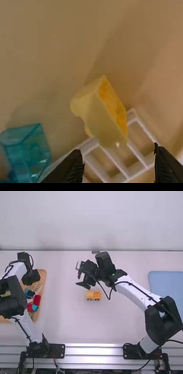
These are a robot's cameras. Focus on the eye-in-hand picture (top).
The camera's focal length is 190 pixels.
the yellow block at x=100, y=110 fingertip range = 1.1 in
